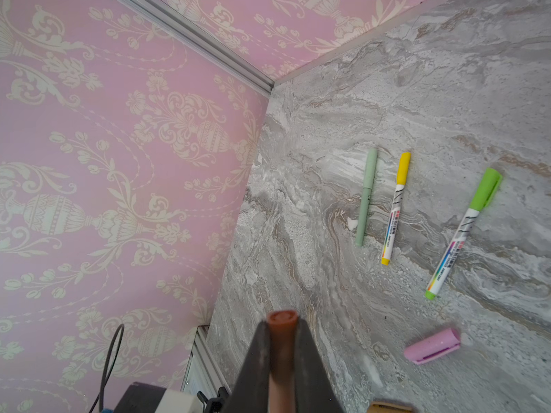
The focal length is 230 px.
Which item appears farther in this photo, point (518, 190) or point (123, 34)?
point (123, 34)

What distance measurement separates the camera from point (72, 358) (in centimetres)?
55.9

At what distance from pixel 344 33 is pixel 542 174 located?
414mm

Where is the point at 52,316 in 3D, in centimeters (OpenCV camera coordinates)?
(-49.2, 22.7, 52.8)

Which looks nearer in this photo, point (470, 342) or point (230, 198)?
point (470, 342)

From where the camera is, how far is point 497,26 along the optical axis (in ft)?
0.845

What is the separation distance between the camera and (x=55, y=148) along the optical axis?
49.1 centimetres

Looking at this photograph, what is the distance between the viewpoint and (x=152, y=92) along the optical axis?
57.1 centimetres

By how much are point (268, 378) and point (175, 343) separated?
0.758 metres

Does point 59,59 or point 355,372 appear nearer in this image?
point 355,372

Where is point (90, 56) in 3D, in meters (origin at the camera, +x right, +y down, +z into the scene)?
(-0.398, -0.302, 0.500)

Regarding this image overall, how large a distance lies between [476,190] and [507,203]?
1.03 inches

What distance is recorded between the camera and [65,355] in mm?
550

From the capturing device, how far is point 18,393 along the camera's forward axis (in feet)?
1.689

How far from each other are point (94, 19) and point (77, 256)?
0.487 metres

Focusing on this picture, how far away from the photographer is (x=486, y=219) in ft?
0.757

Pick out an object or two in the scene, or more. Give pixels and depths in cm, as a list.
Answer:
- dark brown cap [282,322]: 8.7 cm
- capped sage-green pen [366,200]: 33.6 cm

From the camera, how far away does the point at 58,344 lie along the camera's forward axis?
54.0 cm
